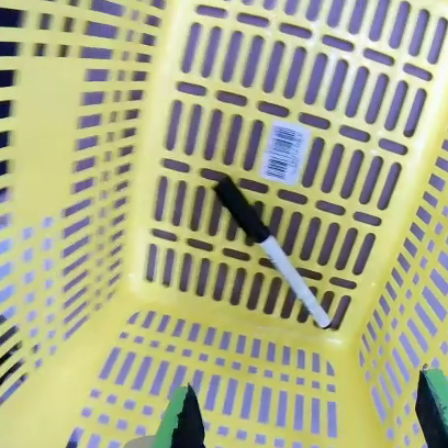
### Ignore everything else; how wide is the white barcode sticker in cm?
2.5

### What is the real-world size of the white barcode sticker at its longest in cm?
4.0

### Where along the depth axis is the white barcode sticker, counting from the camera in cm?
25.4

